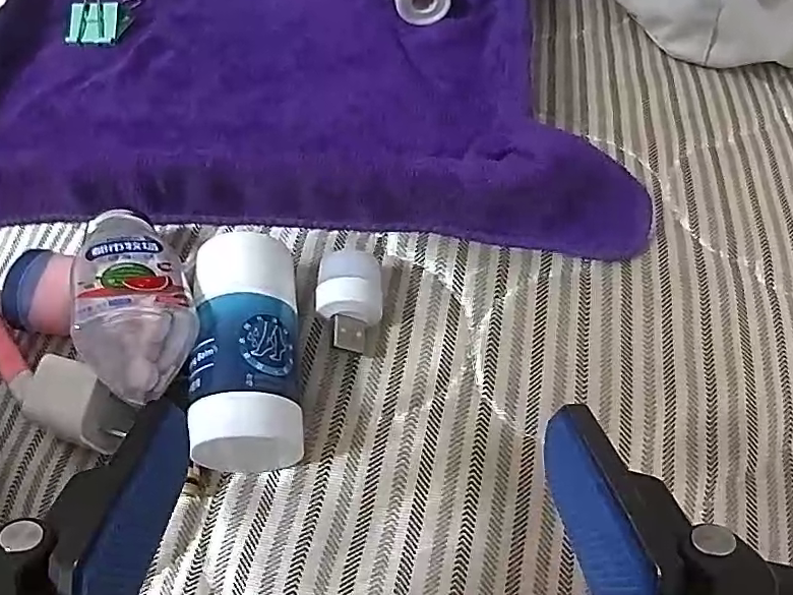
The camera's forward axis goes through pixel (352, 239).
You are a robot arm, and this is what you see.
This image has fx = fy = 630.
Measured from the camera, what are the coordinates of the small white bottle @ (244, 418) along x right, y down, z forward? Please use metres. (-0.035, 0.048, 0.172)
